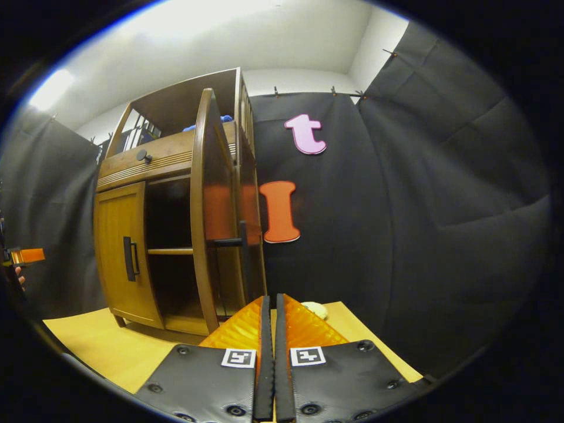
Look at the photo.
the point at <143, 184> depth (from camera) = 452 mm
range to the point at <388, 162> = 893 mm
the point at <376, 265> distance from viewpoint = 841 mm
viewer distance to the point at <409, 233> = 778 mm
range to the point at <341, 302> = 770 mm
the point at <341, 302> to the point at <409, 233> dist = 507 mm
camera-nearest of the point at <235, 126> and the point at <295, 286> = the point at <235, 126>
